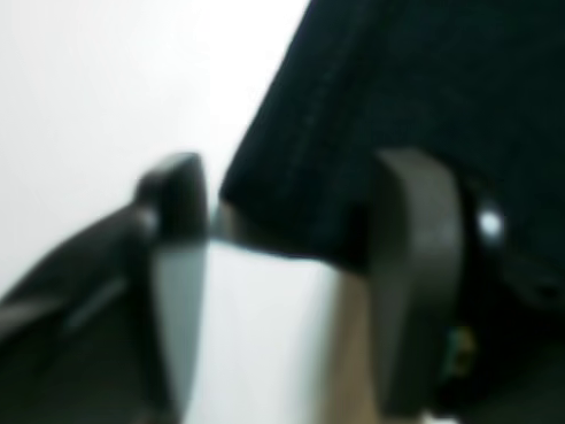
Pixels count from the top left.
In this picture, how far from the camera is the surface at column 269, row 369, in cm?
about 11.4 centimeters
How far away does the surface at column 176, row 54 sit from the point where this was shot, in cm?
about 12.8 centimeters
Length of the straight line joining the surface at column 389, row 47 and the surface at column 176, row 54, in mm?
about 45 millimeters
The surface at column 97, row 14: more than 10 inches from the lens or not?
no
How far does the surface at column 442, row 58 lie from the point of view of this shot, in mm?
about 135 millimeters
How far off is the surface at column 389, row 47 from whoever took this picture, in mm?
about 133 millimeters
